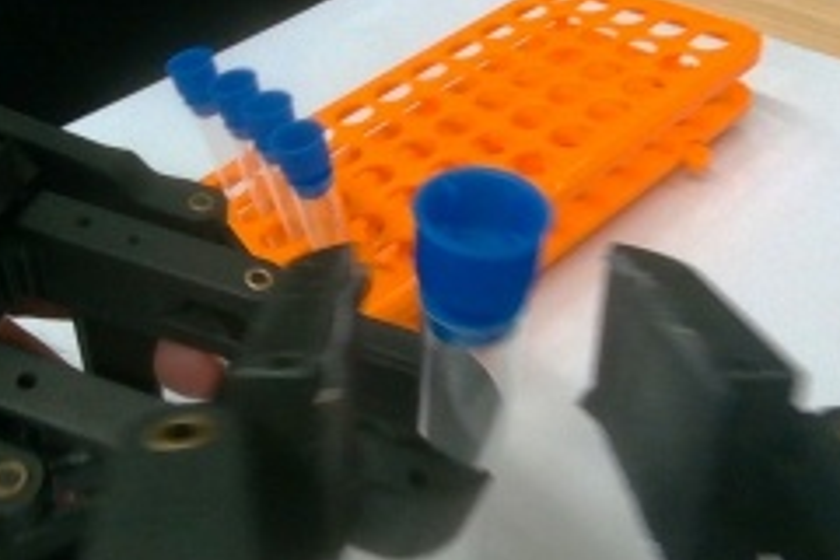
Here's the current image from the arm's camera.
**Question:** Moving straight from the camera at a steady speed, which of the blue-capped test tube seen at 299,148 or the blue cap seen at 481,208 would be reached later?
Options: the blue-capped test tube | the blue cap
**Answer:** the blue-capped test tube

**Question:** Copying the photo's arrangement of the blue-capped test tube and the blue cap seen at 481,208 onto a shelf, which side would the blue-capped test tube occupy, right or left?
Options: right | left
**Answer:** left

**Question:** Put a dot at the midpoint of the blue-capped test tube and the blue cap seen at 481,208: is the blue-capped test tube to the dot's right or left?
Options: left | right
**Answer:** left

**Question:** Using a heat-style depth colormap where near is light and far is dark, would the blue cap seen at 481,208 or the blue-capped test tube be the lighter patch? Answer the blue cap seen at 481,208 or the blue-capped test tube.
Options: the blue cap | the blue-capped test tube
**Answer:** the blue cap

